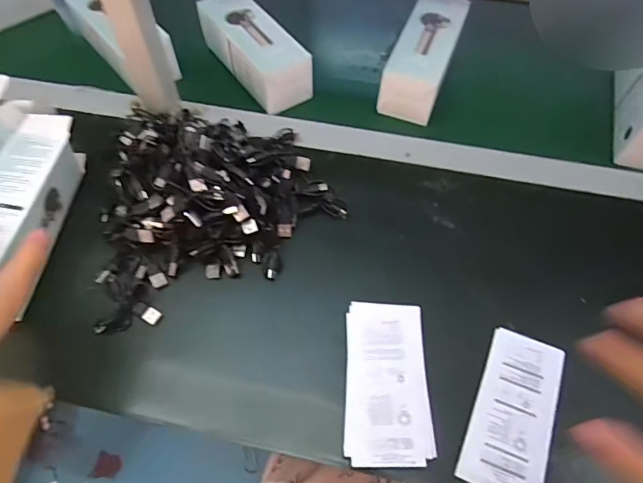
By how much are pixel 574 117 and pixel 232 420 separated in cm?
53.7

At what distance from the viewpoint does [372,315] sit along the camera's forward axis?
1.285 feet

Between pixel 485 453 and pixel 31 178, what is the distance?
1.472 ft

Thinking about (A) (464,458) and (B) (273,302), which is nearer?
(A) (464,458)

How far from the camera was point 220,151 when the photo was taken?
0.430 metres

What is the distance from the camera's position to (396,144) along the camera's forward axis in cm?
50.9

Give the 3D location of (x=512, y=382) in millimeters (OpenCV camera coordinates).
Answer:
(158, 117, 375)

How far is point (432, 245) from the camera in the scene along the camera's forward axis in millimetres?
439

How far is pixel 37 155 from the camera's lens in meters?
0.422

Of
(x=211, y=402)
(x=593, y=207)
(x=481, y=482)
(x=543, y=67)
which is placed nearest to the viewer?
(x=481, y=482)

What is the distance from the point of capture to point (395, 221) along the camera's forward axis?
45.1 cm

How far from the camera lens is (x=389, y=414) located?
351 mm

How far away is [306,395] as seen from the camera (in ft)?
1.220

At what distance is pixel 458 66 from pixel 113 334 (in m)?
0.605

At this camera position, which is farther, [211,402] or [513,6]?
[513,6]

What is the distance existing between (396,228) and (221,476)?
0.841 m

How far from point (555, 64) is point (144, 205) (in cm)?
54.6

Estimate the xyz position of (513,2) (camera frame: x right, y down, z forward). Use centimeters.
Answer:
(26.6, -33.0, 63.9)

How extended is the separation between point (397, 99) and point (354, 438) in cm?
35.3

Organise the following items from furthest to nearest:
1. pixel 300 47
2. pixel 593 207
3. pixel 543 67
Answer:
pixel 543 67 → pixel 300 47 → pixel 593 207

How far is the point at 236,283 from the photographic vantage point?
423 millimetres

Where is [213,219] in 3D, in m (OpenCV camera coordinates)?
(-0.095, -0.019, 0.400)

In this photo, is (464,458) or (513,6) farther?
(513,6)
